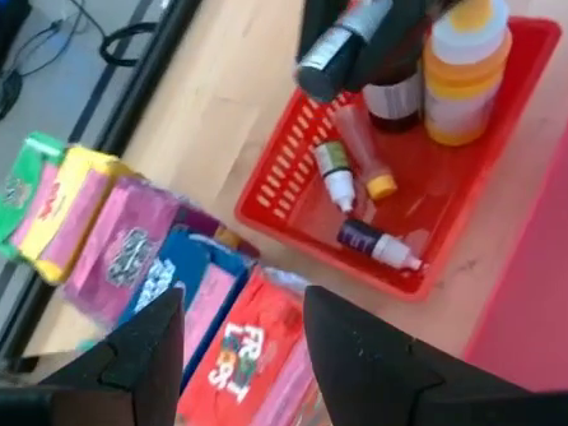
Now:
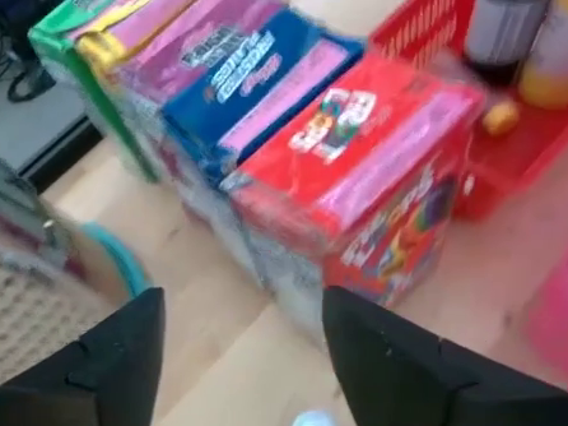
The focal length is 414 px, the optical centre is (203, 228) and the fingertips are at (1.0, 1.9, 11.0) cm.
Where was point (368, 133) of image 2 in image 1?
[263, 371]
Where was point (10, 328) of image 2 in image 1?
out of view
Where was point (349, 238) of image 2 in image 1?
out of view
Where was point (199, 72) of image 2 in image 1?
[124, 297]
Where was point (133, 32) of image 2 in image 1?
[61, 253]
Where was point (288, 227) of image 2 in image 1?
out of view
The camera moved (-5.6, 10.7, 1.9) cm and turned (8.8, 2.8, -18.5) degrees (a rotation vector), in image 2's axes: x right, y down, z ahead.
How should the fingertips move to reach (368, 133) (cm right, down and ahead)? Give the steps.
Match in image 1: (263, 371)
Lens distortion: small
Corrected for the turn = (263, 371) rotated by (-8.8, -2.8, 18.5) degrees = (184, 455)
Parallax in y = 455 − 133 = 322 px
Pixels from centre = 455 − 228 = 227 px
Depth = (focal length × move down − pixels from centre × move ahead) ÷ parallax = (414 × 10.7 − 227 × 1.9) ÷ 322 = (4429.8 − 431.3) ÷ 322 = 3998.5 ÷ 322 = 12.4 cm
Right of the camera = (x − centre x) × depth ÷ focal length = (368 − 203) × 12.4 ÷ 414 = 4.9 cm
Down from the camera = (y − centre y) × depth ÷ focal length = (133 − 228) × 12.4 ÷ 414 = -2.8 cm
Offset = (right, down, depth) − fingertips = (4.9, -2.8, 12.4) − (1.0, 1.9, 11.0) = (3.9, -4.7, 1.4) cm
Is that point where the fingertips would close? no
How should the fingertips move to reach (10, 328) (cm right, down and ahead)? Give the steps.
Match in image 1: out of view, so can't triangulate
Depth ≈ 18.9 cm
Right of the camera = (x − centre x) × depth ÷ focal length = (10 − 203) × 18.9 ÷ 414 = -8.8 cm
Down from the camera = (y − centre y) × depth ÷ focal length = (328 − 228) × 18.9 ÷ 414 = 4.6 cm
Offset = (right, down, depth) − fingertips = (-8.8, 4.6, 18.9) − (1.0, 1.9, 11.0) = (-9.8, 2.7, 7.9) cm
Is that point where the fingertips would close? no
